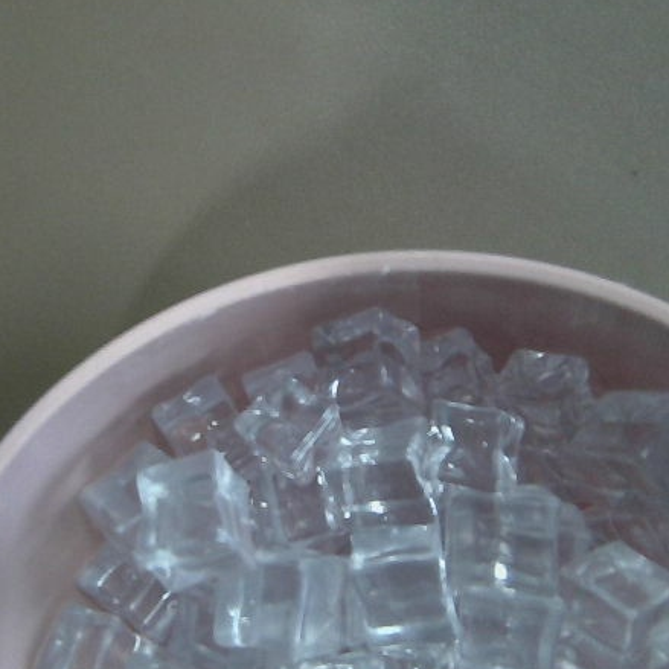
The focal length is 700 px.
### Imagine sliding the pink bowl seen at x=17, y=540 to where the ice seen at x=192, y=535 is: how far left/right, up/down and forward/back does it go, by the camera's axes? Report lengths in mm.
right 41, then up 2, then back 5

### Is the ice narrow enough to be grasped by fingers that can open only to 10mm? Reply YES or NO.
NO.

